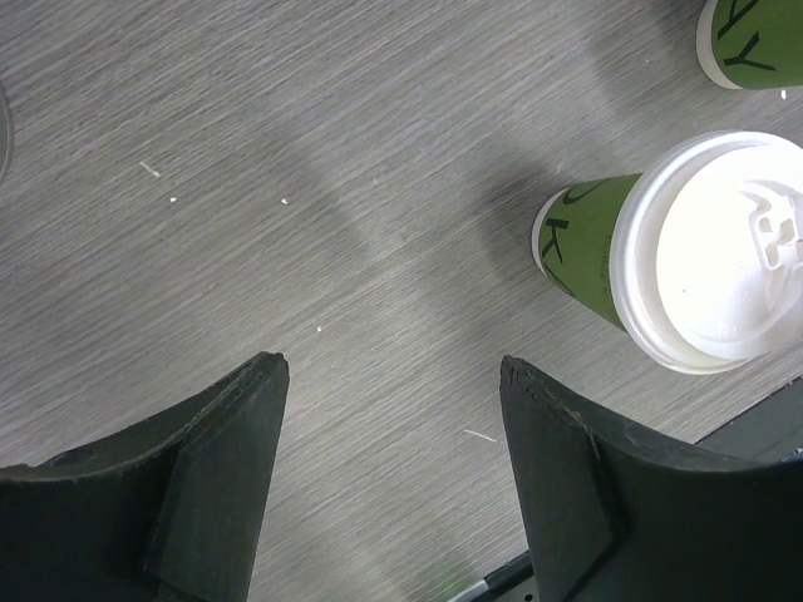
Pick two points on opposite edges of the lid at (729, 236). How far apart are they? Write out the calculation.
Physical size ≈ 7.6 cm
Endpoints: (729, 152), (729, 359)
Size in pixels = 359 - 152 = 207 px
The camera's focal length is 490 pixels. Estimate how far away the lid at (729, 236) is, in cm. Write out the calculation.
Distance = focal length · physical size / size in pixels = 490 · 7.6 / 207 = 18.0 cm
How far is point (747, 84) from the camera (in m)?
0.270
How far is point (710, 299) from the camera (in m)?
0.179
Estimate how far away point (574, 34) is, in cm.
26.7
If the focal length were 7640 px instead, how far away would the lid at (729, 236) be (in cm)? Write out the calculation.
Distance = focal length · physical size / size in pixels = 7640 · 7.6 / 207 = 280.5 cm
